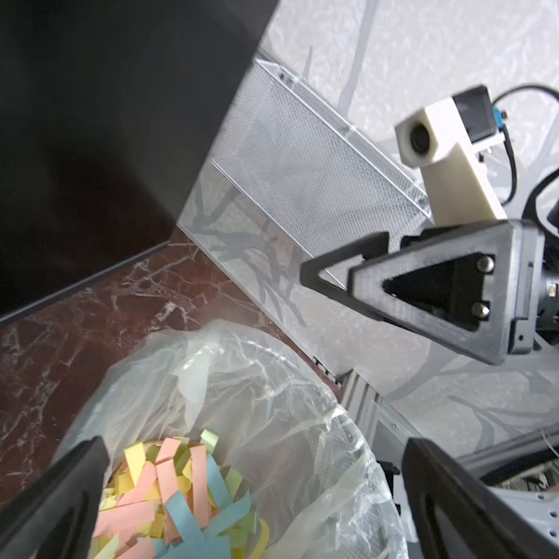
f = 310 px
Input: displacement to the light blue sticky note seen at x=216, y=482, fingertip origin, gripper axes
Output: The move is 4.5 centimeters to the left, 28.9 centimeters down and 17.1 centimeters forward.
Input: Give the horizontal offset in the image from the fingertips to the pink sticky note seen at x=135, y=495.
Output: Probably 12.7 centimeters to the left.
Input: By how much should the gripper move forward to bring its tips level with the pink sticky note seen at x=135, y=495?
Output: I'd say 14.0 centimeters.
